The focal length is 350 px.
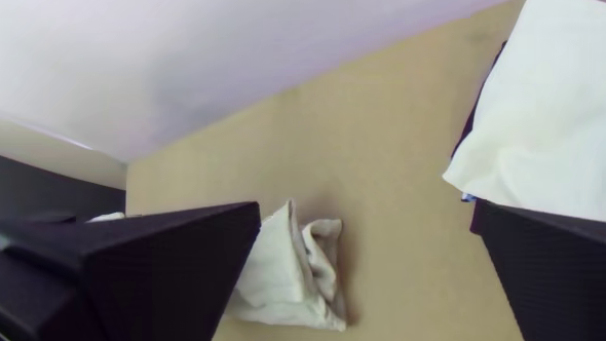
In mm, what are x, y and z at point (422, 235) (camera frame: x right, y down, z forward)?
(136, 79, 391)

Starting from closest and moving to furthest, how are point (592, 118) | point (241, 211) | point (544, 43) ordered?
point (241, 211) < point (592, 118) < point (544, 43)

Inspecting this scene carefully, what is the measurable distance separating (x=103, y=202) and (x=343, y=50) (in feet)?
5.23

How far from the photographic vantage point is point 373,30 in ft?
1.99

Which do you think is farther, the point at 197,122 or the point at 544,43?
the point at 197,122

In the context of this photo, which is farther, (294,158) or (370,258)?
(294,158)

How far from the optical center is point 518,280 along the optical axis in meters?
0.08

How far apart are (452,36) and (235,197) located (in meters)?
0.42

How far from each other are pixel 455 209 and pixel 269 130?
32.4cm

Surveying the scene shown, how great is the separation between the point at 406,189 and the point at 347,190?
0.271 feet

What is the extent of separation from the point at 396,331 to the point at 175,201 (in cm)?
51.8

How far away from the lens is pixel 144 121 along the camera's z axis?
0.95 metres

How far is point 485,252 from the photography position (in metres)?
0.34

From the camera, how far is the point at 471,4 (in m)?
0.53

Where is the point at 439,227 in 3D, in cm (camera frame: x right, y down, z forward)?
(15.3, 6.9, 38.1)

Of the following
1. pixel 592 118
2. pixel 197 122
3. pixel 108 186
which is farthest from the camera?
pixel 108 186

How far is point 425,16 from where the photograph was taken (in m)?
0.57

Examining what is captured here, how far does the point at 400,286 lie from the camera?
0.40 metres

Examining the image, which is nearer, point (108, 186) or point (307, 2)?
point (307, 2)

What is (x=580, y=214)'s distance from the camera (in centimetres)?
18.6

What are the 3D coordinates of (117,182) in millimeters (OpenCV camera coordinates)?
(-950, 88, 1622)

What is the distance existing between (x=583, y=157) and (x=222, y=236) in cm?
23.0

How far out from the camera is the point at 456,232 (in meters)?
0.37
